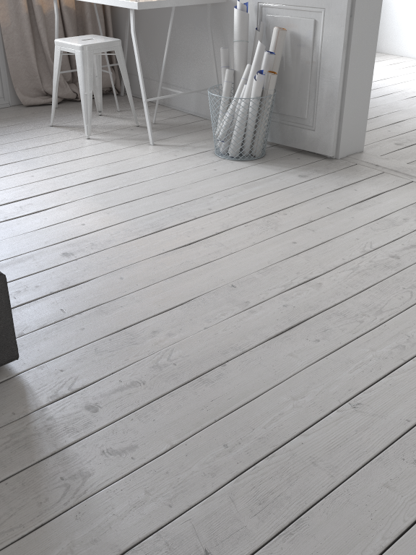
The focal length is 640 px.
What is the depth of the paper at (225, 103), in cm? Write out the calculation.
Edges: (225, 70), (218, 130)
Actual span ≈ 34.0 cm
Span in pixels = sqrt((225 - 218)^2 + (130 - 70)^2) = 60 px
Depth = focal length * actual span / span in pixels = 640 * 34.0 / 60 = 362.7 cm
